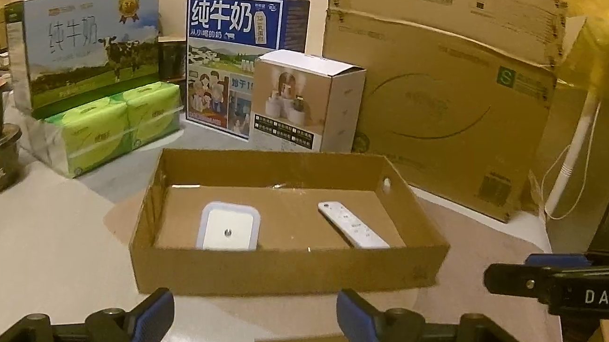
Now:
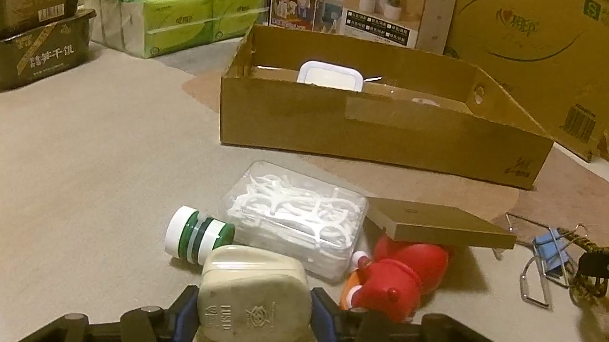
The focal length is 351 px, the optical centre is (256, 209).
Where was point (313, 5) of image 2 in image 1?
[226, 100]
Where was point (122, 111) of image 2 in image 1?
[54, 254]
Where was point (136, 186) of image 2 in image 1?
out of view
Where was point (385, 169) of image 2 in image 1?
[283, 300]
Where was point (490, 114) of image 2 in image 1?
[396, 208]
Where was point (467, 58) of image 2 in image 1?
[377, 141]
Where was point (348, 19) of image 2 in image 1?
[256, 122]
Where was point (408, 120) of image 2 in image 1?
[298, 263]
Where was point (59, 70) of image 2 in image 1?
out of view
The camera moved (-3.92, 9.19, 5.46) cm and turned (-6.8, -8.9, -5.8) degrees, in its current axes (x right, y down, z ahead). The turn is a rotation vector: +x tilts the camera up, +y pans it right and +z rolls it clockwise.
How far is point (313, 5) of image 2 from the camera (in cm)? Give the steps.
Match in image 1: (226, 100)
Lens distortion: too large to triangulate
Depth by eye ≈ 55.9 cm
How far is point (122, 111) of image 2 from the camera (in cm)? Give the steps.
Match in image 1: (54, 254)
Lens distortion: too large to triangulate
Depth by eye ≈ 34.6 cm
